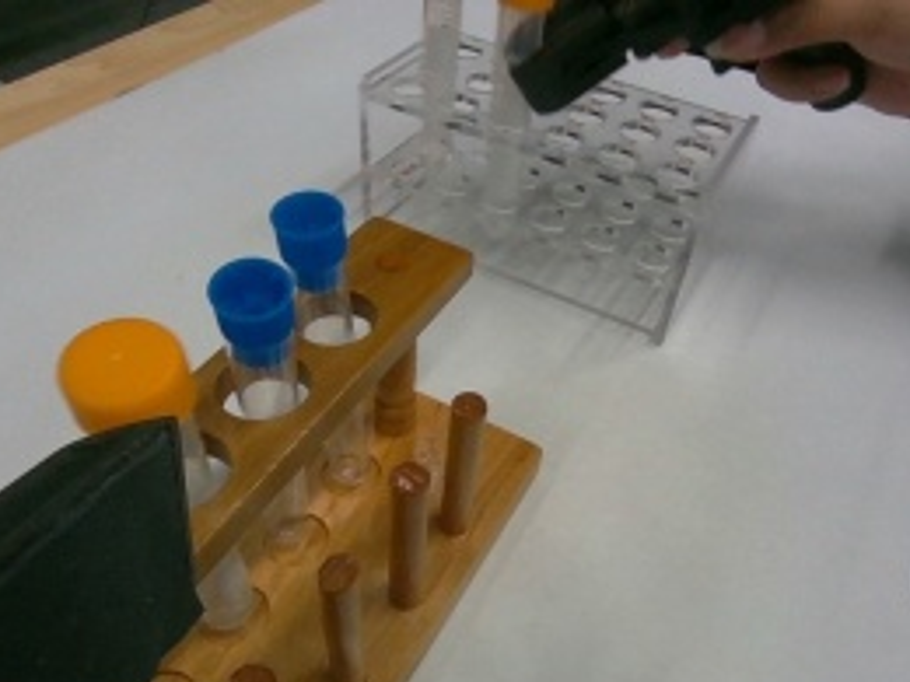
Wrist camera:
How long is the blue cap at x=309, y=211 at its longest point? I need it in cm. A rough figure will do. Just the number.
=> 2
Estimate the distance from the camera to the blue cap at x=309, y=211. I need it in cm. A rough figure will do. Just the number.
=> 17
